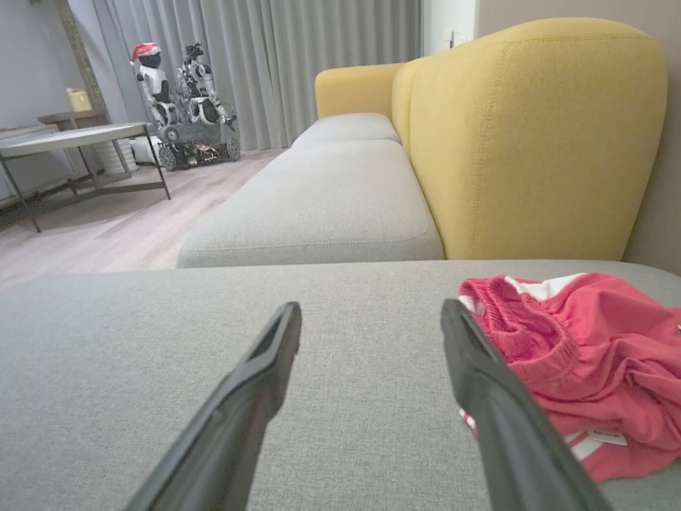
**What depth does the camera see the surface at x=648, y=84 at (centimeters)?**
Approx. 47.7 cm

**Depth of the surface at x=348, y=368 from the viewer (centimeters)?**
Approx. 31.2 cm

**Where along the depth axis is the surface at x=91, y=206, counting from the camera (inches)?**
Approx. 96.3 in

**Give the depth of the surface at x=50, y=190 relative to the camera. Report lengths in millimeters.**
Approx. 2478 mm

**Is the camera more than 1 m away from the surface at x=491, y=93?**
Nope

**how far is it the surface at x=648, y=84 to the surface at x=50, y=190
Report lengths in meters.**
Approx. 3.129 m

